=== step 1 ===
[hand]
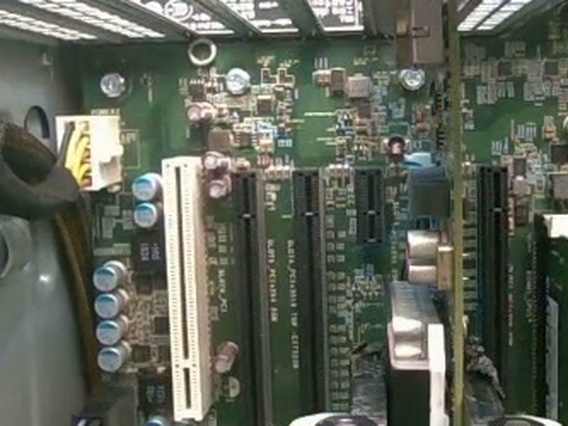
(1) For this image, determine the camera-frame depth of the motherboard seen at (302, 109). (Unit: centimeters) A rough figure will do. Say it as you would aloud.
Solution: Twenty-three centimetres
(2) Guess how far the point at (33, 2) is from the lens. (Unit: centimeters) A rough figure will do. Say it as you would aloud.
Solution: Fifteen centimetres
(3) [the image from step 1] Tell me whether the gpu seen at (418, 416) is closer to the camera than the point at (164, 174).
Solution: Yes
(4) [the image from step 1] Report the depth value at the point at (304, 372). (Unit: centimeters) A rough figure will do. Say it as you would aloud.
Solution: Twenty-four centimetres
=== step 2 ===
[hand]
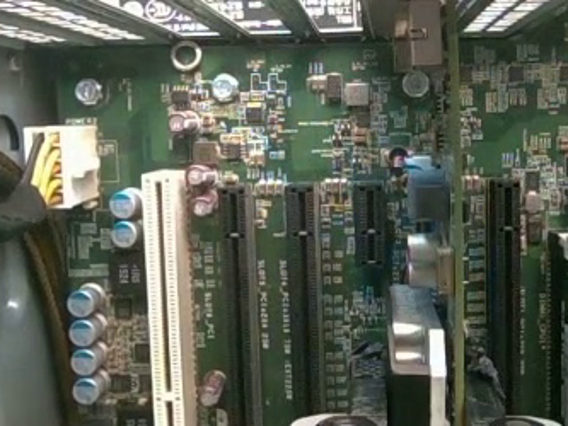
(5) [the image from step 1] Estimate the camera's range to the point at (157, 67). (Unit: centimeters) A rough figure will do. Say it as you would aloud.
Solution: Twenty-three centimetres
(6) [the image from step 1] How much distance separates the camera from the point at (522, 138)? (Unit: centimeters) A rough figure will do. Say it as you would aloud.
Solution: Twenty-two centimetres
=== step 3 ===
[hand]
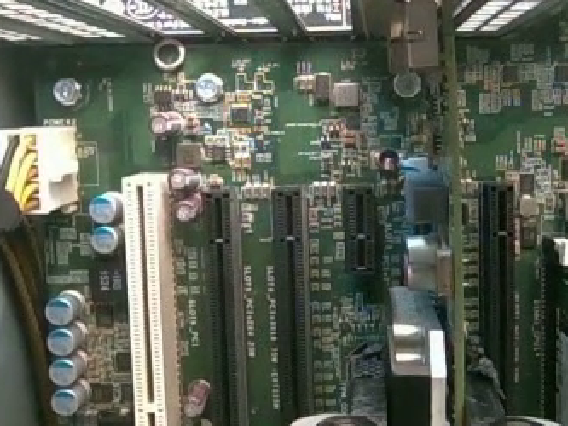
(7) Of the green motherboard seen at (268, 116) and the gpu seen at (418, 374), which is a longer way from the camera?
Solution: The green motherboard
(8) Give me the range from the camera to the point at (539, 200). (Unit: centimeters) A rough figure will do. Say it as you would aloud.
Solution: Nineteen centimetres
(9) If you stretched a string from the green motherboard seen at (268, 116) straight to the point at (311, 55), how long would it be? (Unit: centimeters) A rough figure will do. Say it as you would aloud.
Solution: Two centimetres
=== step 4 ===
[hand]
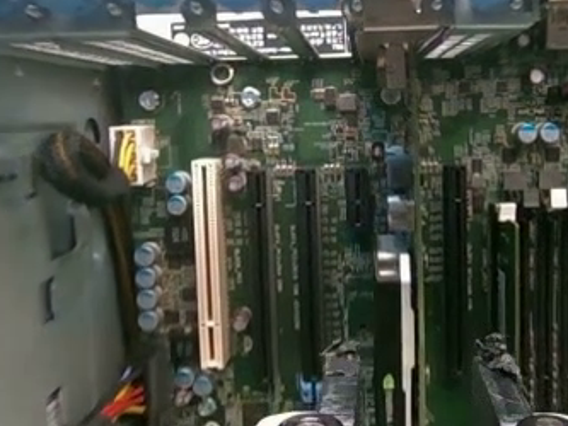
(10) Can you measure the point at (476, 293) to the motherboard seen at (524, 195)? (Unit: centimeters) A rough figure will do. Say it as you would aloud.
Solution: Five centimetres
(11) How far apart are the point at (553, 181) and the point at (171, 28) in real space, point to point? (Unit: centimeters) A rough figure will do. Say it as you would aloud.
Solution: Seventeen centimetres
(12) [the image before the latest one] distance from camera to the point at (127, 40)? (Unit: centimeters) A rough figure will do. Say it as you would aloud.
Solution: Nineteen centimetres
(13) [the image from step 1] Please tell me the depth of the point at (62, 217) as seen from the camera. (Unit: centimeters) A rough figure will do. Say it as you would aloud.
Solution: Twenty-three centimetres
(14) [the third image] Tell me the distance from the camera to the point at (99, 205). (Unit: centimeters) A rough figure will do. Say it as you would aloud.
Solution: Twenty centimetres
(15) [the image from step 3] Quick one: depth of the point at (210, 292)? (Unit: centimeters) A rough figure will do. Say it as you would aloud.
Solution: Twenty-one centimetres
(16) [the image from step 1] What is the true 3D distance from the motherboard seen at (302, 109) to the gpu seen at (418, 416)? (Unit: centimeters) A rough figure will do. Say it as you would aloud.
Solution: Twelve centimetres
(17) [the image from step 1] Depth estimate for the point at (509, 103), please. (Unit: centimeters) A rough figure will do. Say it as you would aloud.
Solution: Twenty-two centimetres
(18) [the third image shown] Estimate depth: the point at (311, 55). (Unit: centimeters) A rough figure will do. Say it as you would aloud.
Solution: Twenty centimetres
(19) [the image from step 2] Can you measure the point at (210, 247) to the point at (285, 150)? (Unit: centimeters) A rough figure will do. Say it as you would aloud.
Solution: Four centimetres
